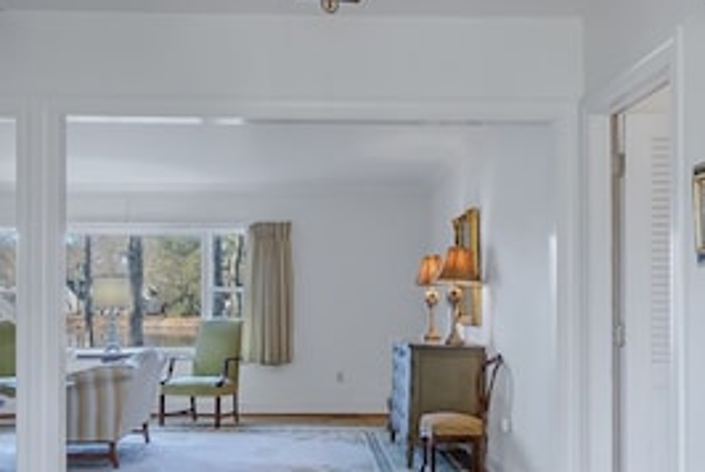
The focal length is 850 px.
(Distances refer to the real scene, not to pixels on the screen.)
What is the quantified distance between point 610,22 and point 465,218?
3.00 m

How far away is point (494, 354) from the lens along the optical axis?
5530 mm

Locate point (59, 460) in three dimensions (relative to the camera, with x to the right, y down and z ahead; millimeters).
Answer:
(-1294, 991, 3621)

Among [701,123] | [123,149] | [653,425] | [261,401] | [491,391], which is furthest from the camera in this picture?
[261,401]

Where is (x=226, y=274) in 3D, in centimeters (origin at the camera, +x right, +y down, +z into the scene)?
(-131, 42, 873)

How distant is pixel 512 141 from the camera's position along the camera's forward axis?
5.09m

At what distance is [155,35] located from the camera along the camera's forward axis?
3779mm

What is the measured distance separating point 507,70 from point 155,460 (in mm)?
3677

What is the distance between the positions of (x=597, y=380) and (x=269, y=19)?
6.94 ft

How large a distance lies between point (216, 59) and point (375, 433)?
421 cm

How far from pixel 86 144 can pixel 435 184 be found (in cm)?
327

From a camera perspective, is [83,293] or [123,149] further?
[83,293]

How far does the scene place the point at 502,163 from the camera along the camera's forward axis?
17.4 ft

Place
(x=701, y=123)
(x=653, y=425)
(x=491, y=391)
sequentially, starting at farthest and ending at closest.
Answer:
(x=491, y=391) → (x=653, y=425) → (x=701, y=123)

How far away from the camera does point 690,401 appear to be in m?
2.52

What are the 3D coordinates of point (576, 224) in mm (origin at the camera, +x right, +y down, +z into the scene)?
(965, -41, 3702)

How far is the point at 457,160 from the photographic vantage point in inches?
269

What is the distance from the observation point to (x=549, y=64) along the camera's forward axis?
385cm

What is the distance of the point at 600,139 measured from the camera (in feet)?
12.2

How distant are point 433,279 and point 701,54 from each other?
4059 mm

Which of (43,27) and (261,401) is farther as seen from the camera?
(261,401)

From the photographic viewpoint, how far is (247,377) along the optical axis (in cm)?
847
